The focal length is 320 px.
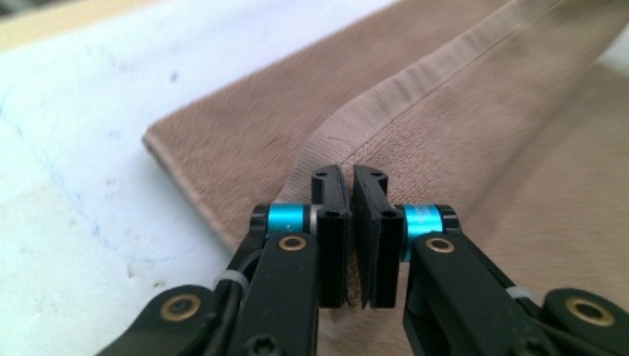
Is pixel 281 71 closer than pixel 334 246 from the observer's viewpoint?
No

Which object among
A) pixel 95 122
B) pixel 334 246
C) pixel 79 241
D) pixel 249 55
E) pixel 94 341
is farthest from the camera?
pixel 249 55

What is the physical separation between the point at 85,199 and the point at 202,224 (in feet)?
0.204

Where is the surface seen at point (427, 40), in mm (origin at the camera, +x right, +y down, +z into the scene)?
(94, -114, 267)

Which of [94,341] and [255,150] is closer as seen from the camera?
[94,341]

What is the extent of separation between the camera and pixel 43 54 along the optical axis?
222 mm

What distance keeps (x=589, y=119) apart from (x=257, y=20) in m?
0.273

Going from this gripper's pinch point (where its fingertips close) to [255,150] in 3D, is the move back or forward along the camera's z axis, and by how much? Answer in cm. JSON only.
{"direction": "forward", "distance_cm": 7.1}

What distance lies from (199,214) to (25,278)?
0.250 ft

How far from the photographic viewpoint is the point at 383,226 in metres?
0.080

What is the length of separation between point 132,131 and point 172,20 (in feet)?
0.402

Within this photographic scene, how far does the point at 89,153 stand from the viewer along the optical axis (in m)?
0.180

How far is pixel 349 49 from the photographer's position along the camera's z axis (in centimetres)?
24.6

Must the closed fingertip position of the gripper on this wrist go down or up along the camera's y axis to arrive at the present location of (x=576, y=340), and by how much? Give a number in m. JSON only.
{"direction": "down", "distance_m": 0.018}

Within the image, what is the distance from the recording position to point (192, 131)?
17.9 centimetres

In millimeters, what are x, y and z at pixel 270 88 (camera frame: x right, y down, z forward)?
(-29, -59, 212)

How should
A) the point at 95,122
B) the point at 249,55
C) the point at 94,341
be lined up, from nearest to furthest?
the point at 94,341, the point at 95,122, the point at 249,55

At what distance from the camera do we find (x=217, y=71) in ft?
0.756

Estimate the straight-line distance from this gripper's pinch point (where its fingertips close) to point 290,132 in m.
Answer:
0.093

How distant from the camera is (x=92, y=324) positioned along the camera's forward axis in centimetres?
13.3

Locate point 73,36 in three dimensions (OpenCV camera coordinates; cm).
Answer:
(-17.9, -10.5, 23.6)

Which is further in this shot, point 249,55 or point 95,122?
point 249,55

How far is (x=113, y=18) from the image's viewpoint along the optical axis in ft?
0.832

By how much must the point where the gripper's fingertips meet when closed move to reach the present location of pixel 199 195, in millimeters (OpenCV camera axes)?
(-67, 1, 47)

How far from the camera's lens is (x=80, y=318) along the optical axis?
0.438 ft

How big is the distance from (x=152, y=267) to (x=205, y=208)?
0.117ft

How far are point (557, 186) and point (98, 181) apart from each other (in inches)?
10.57
